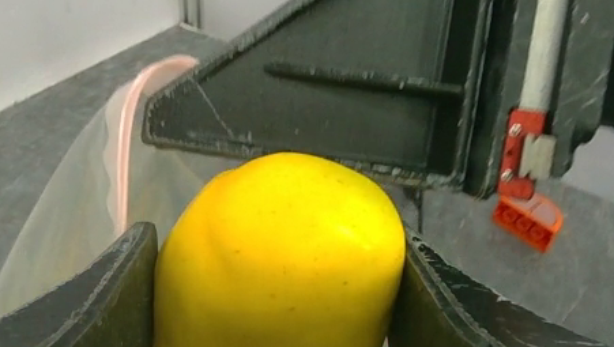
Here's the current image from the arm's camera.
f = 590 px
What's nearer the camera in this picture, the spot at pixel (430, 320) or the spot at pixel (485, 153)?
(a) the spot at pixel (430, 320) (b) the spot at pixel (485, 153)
a

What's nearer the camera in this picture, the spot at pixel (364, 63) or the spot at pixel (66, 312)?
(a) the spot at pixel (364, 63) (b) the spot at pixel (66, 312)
b

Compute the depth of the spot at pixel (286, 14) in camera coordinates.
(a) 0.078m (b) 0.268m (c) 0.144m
c

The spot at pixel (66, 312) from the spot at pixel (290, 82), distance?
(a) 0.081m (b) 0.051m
a

